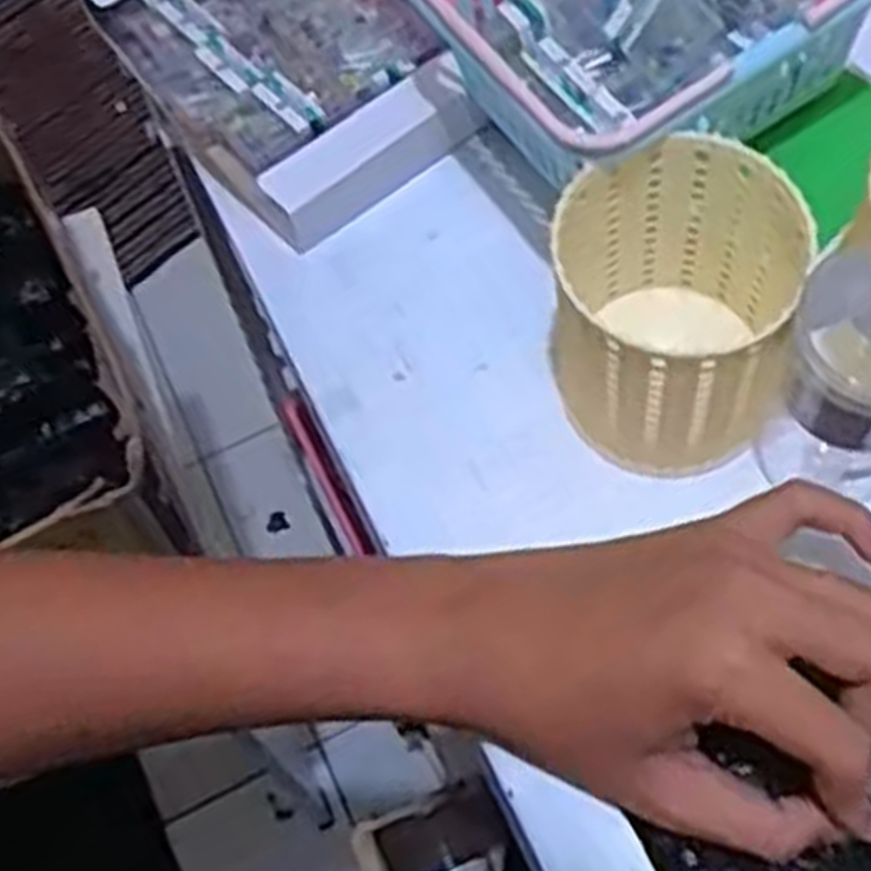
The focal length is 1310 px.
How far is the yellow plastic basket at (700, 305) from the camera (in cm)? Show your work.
Edges: (683, 133), (683, 476)
Real size ≈ 12.2 cm
Size in pixels = 476 − 133 = 343 px
Depth = focal length × real size ÷ size in pixels = 1310 × 12.2 ÷ 343 = 46.6 cm
